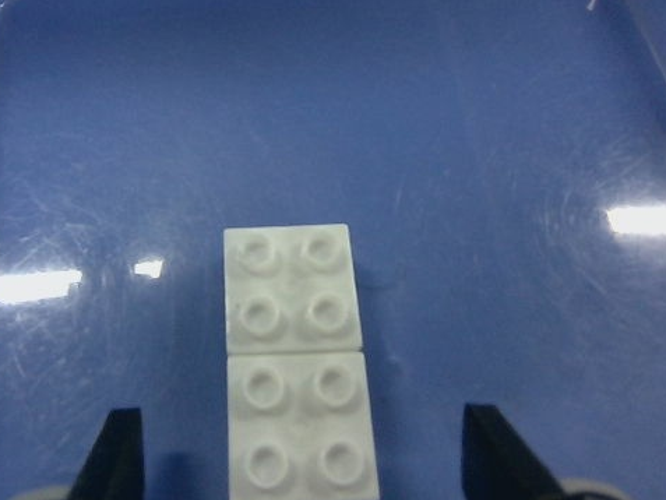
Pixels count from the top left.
Sideways distance, fingertips to the blue tray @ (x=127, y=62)? Measure in millimeters. No need to be exact. Count right as positive.
Answer: -53
How far does the TCP still need to travel forward to reach the level of the blue tray? Measure in millimeters. No need to be exact.
Answer: 65
Along the hand's up/down axis, how far is the blue tray from the gripper's pointing line? Measure in millimeters. No need to be exact. Use signs: + is down.
Answer: -96
From the tips of the fingers, how far is it to the block @ (x=300, y=439)? Measure in millimeters. No need to be exact.
Answer: 18
